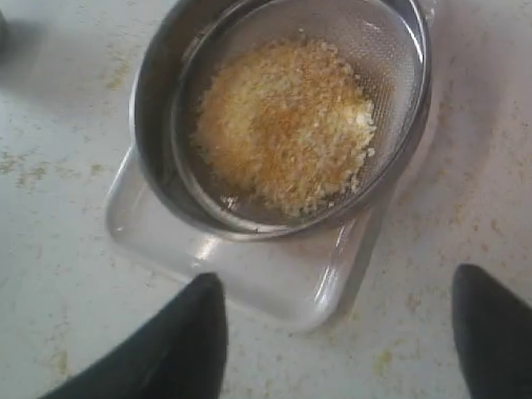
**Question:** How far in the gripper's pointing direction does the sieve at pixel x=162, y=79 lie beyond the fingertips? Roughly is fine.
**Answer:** 0.30 metres.

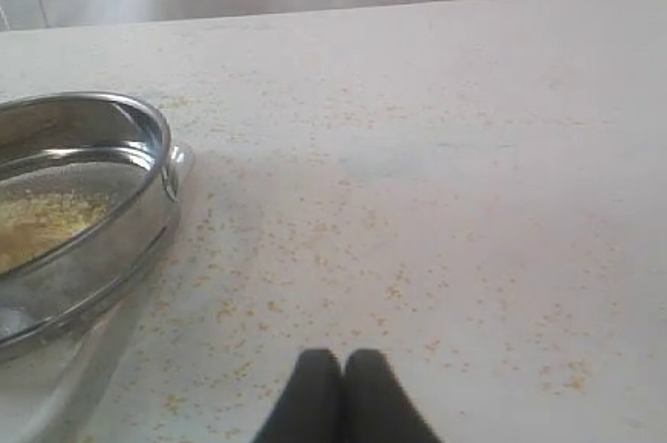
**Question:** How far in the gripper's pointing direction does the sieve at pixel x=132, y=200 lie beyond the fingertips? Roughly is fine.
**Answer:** 0.25 metres.

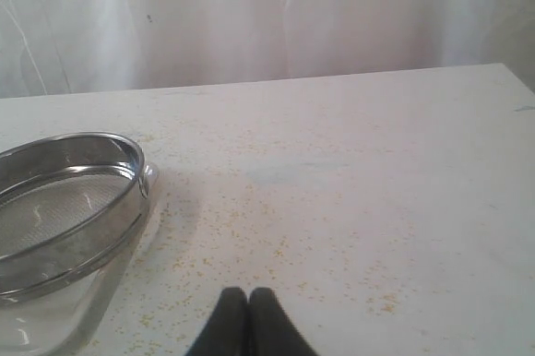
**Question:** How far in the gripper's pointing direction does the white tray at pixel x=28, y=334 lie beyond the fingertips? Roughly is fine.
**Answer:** 0.18 metres.

